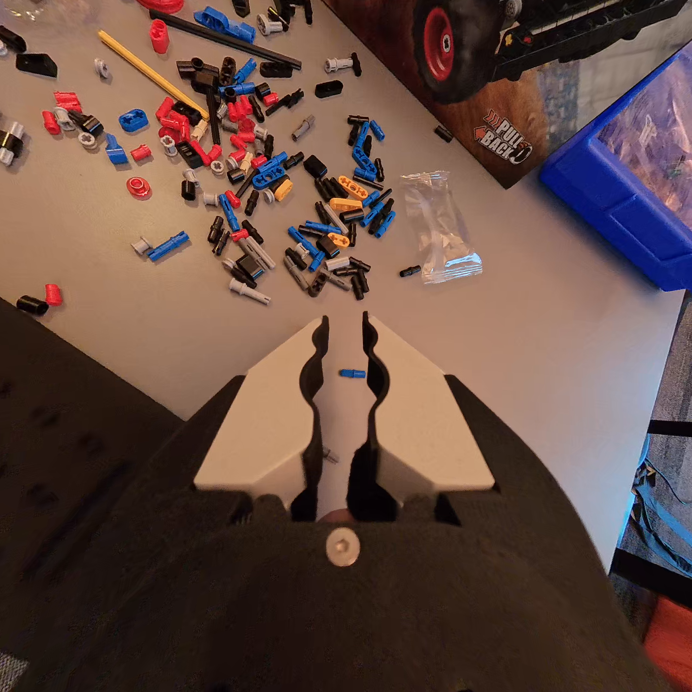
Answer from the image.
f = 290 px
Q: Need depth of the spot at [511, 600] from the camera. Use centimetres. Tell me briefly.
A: In camera coordinates, the spot at [511, 600] has a depth of 4.4 centimetres.
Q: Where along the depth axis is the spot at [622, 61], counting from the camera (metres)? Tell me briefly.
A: From where the picture was taken, the spot at [622, 61] is about 0.167 metres away.
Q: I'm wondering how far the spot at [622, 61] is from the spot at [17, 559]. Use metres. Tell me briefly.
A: The 3D distance between the spot at [17, 559] and the spot at [622, 61] comes to 0.384 metres.
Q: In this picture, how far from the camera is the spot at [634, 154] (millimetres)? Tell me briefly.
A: In camera coordinates, the spot at [634, 154] has a depth of 262 millimetres.
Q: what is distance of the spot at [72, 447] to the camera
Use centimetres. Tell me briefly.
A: From where the picture was taken, the spot at [72, 447] is about 12.6 centimetres away.
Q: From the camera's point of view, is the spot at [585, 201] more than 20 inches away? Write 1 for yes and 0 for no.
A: 0
